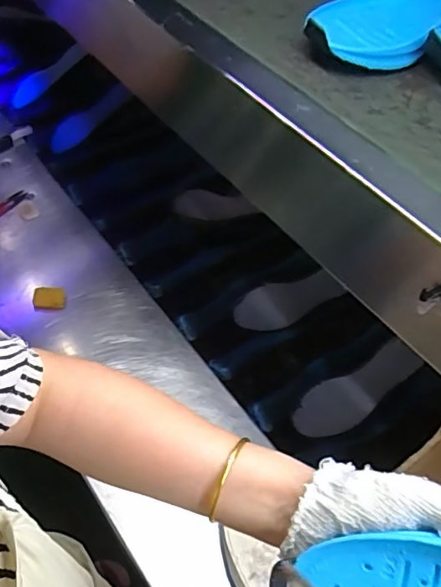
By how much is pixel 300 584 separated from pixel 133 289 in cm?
63.1

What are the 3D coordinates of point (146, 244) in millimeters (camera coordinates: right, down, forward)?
(-144, -90, 974)

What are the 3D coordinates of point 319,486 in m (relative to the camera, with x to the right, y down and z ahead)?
(0.058, 0.118, 0.315)

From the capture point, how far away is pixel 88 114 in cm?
114.8

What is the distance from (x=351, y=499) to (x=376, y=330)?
0.60m

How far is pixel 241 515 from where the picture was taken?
1.070 ft

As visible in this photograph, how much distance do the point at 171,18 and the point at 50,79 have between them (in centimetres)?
84.8

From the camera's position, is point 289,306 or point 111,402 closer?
point 111,402

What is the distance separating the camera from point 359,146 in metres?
0.43

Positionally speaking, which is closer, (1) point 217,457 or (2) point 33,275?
(1) point 217,457

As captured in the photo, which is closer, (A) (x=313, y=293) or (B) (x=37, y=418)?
(B) (x=37, y=418)

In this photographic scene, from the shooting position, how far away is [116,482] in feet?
1.12

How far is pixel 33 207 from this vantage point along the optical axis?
943mm

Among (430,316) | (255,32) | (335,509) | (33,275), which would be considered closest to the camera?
(335,509)

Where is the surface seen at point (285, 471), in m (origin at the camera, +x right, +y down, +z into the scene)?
(0.040, 0.116, 0.333)

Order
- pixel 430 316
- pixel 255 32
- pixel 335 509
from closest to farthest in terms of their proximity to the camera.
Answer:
pixel 335 509
pixel 255 32
pixel 430 316

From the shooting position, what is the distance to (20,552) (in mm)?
232

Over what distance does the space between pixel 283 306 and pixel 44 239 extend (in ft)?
1.46

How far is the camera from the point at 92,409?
0.33 metres

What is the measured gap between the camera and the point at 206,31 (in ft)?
1.68

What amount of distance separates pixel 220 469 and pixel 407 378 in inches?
20.83

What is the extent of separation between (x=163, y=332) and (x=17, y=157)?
1.736 ft

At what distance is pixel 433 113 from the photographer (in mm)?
479
